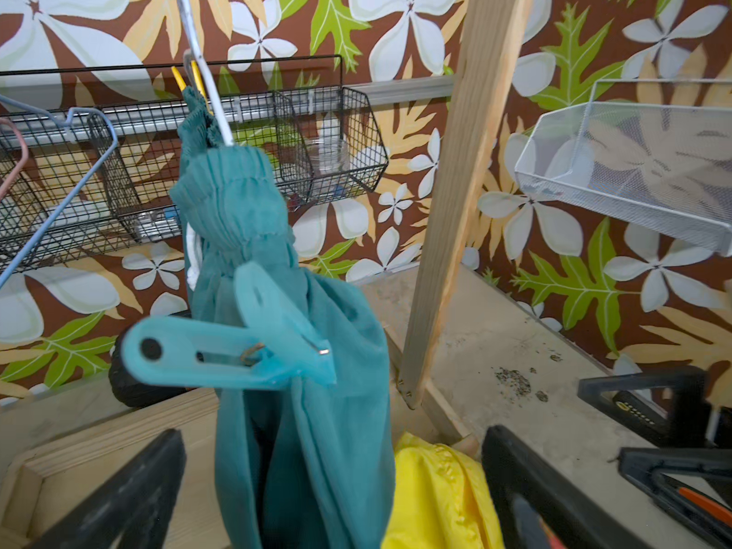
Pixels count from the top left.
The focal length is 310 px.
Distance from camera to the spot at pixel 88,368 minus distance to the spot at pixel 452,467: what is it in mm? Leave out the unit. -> 237
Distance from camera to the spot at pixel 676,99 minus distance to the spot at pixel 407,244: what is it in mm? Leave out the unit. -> -349
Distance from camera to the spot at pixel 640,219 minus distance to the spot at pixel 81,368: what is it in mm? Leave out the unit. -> -102
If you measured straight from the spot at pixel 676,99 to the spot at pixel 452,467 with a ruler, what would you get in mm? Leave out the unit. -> 550
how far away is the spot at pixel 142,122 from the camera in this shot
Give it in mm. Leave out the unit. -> 373
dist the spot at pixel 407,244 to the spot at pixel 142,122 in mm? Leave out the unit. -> 604
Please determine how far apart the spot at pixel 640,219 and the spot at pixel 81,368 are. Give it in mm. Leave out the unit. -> 903
